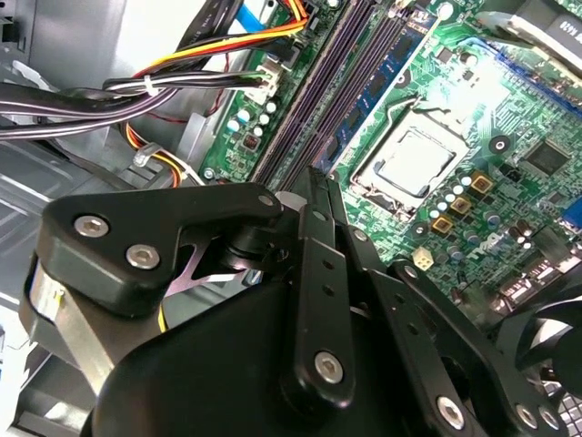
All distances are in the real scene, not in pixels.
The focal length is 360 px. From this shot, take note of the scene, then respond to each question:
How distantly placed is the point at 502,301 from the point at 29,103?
317 millimetres

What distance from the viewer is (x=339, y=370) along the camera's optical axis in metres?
0.063

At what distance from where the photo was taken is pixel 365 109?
218 millimetres

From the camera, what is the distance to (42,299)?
76mm

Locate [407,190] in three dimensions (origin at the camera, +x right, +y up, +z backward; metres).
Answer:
(0.078, 0.017, -0.237)

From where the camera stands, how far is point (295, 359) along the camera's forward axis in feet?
0.201

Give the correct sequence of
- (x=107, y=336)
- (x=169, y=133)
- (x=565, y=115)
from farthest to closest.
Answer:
(x=169, y=133)
(x=565, y=115)
(x=107, y=336)

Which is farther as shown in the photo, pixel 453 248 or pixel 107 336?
pixel 453 248

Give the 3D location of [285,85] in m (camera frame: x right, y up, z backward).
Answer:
(-0.002, 0.079, -0.218)

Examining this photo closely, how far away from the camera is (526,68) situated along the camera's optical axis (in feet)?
0.586

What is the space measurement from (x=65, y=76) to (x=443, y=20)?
0.811 feet

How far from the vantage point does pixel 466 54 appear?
0.196 meters

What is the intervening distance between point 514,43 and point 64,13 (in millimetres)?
260

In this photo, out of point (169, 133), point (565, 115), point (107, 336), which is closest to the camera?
point (107, 336)

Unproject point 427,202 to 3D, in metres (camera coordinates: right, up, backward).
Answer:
(0.094, 0.009, -0.245)

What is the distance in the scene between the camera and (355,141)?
23.1 cm

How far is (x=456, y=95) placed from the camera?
20.9 centimetres

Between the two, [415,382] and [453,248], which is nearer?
[415,382]

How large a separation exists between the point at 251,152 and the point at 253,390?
0.197 m

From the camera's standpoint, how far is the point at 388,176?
9.25 inches

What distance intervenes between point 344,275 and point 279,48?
5.21 inches

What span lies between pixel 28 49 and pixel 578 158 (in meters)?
0.365

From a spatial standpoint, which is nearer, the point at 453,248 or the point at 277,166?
the point at 277,166
